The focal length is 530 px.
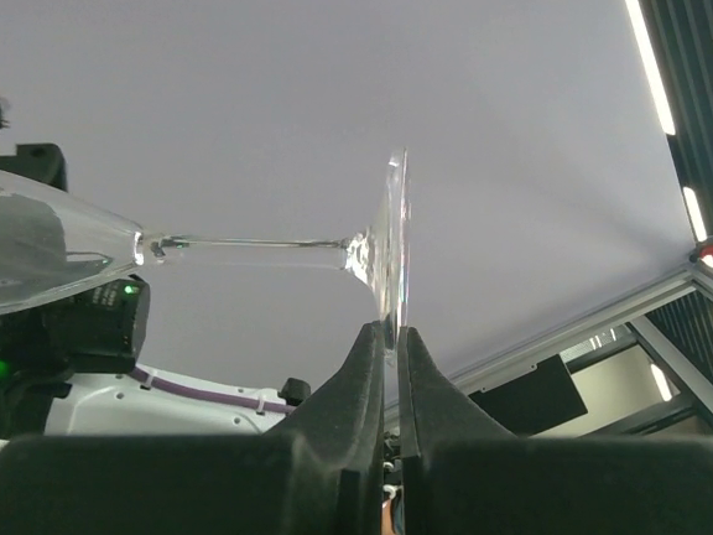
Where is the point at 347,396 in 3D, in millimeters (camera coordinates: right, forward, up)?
(-1, 93, -23)

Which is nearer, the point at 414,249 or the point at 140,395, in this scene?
the point at 140,395

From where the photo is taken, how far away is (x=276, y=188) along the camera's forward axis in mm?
715

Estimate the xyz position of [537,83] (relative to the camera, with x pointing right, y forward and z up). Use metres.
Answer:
(0.227, 0.647, 0.230)

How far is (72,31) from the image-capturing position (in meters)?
0.65

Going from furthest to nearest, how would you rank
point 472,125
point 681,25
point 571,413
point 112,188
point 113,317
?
point 681,25 → point 571,413 → point 112,188 → point 472,125 → point 113,317

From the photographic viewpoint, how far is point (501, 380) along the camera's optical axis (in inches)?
36.97

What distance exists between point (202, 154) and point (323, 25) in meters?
0.22

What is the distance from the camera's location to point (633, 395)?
4624 mm

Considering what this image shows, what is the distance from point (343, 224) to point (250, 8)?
0.935 feet

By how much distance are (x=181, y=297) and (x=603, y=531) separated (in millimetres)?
807

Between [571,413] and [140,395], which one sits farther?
[571,413]

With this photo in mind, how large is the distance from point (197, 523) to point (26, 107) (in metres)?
0.80

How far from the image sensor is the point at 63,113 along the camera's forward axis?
27.12 inches

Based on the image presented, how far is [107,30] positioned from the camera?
649mm

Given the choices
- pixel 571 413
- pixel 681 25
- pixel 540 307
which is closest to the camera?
pixel 540 307

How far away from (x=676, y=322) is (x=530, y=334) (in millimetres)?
4174

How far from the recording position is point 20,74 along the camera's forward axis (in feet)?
2.21

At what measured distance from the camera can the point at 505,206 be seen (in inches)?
28.11

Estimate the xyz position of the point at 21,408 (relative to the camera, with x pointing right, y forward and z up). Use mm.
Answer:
(-239, 400, -101)

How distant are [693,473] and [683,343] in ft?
16.73

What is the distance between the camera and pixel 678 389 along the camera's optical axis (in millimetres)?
4282

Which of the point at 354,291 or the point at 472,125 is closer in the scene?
the point at 472,125
